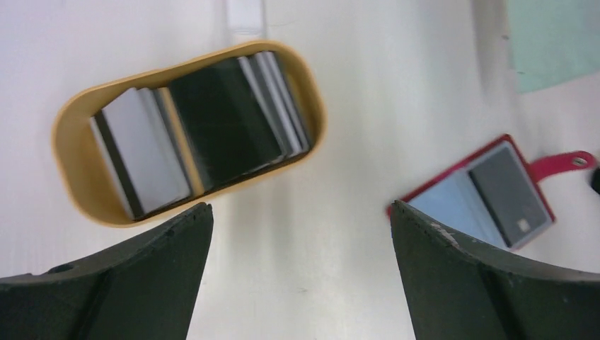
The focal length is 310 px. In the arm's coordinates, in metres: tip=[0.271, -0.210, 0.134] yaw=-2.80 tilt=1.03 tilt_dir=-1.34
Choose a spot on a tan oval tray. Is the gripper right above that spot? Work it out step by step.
Tan oval tray: at (67, 142)
Spot straight below the gripper: (277, 211)
Error right in the image ≈ -0.153 m
Error up in the image ≈ 0.049 m
Image right, in the arm's axes = (cos(yaw), sin(yaw)) = (cos(-2.80), sin(-2.80)) = (-0.942, -0.335)
Image up, in the arm's axes = (-sin(yaw), cos(yaw)) = (0.335, -0.942)
Move = error right · image right + error up · image up = -0.153 · (-0.942, -0.335) + 0.049 · (0.335, -0.942) = (0.161, 0.005) m
Target = tip + move = (0.271, -0.210) + (0.161, 0.005) = (0.432, -0.205) m
Length of the move = √(0.161² + 0.005²) = 0.161 m
Lined up (within 0.02 m)? 0.161 ≥ 0.02, so no
